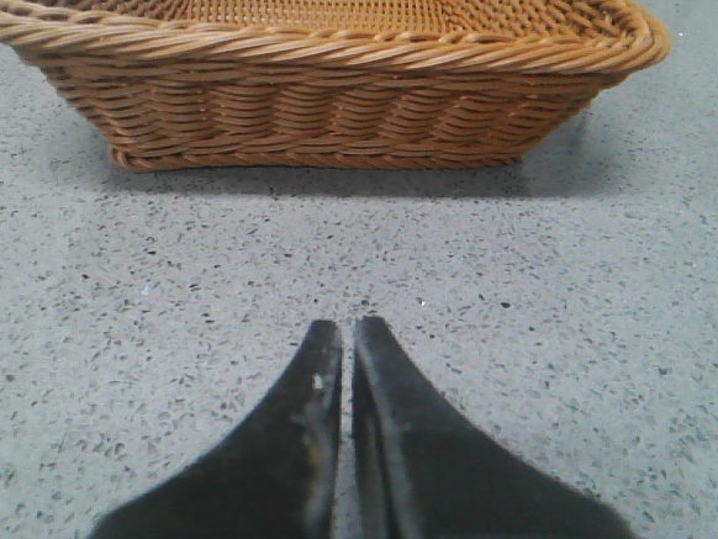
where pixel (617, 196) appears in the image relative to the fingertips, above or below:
above
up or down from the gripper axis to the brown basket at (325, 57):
up
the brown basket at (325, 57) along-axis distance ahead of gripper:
4 inches
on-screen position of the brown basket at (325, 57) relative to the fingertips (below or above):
above
